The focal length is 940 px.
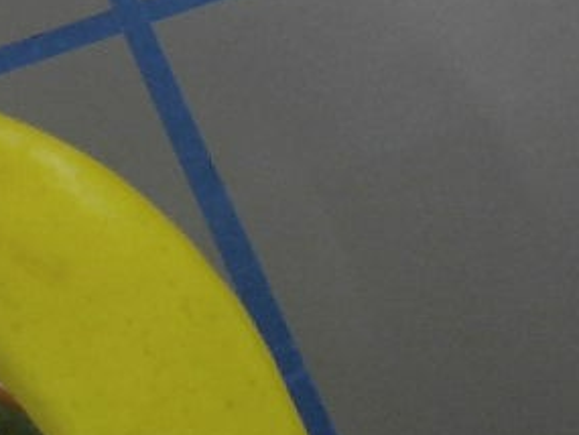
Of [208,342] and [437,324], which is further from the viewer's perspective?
[437,324]

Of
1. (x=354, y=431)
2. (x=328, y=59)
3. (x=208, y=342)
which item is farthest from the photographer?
(x=328, y=59)

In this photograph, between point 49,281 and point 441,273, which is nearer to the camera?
point 49,281

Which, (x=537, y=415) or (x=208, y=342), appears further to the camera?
(x=537, y=415)

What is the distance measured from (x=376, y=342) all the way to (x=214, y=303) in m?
0.173

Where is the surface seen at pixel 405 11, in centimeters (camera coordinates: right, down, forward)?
(4.1, -7.3, 34.2)

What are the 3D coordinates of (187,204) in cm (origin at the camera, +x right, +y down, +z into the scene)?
(-3.3, -0.4, 30.5)

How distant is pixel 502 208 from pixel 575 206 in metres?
0.024

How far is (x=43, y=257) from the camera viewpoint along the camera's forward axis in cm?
13.3

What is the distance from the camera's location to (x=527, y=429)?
288mm

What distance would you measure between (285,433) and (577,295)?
8.11 inches

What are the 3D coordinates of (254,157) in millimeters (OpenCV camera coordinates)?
(-12, -20, 314)

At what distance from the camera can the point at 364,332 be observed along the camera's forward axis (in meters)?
0.295

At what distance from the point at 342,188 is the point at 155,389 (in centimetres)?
20.1

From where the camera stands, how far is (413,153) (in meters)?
0.321

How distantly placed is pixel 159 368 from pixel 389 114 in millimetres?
220

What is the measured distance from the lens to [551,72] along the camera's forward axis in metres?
0.338

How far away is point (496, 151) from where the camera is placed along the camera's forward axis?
1.064 ft

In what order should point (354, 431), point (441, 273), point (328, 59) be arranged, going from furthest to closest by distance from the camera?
1. point (328, 59)
2. point (441, 273)
3. point (354, 431)

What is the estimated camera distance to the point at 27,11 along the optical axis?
0.327 metres

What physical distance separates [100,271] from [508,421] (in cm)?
19.2

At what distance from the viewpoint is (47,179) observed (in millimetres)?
140

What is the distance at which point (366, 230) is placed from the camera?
30.8cm
